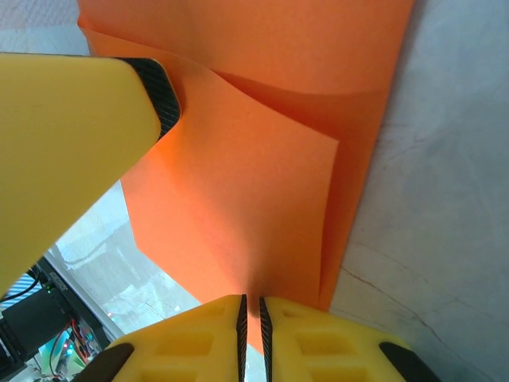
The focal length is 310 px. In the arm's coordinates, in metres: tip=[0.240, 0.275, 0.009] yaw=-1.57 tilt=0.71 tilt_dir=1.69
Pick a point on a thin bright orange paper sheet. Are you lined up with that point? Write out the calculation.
Thin bright orange paper sheet: at (242, 199)
Spot straight below the gripper: (259, 306)
Error right in the picture ≈ -0.004 m
Error up in the picture ≈ 0.037 m
Picture right, in the arm's axes = (cos(yaw), sin(yaw)) = (cos(-1.57), sin(-1.57)) = (0.001, -1.000)
Picture up, in the arm's axes = (-sin(yaw), cos(yaw)) = (1.000, 0.001)
Move = error right × picture right + error up × picture up = -0.004 × (0.001, -1.000) + 0.037 × (1.000, 0.001) = (0.037, 0.004) m
New position = tip + move = (0.240, 0.275) + (0.037, 0.004) = (0.277, 0.279) m
Length of the move = √(0.037² + 0.004²) = 0.037 m
Lined up (within 0.02 m)? 0.037 ≥ 0.02, so no
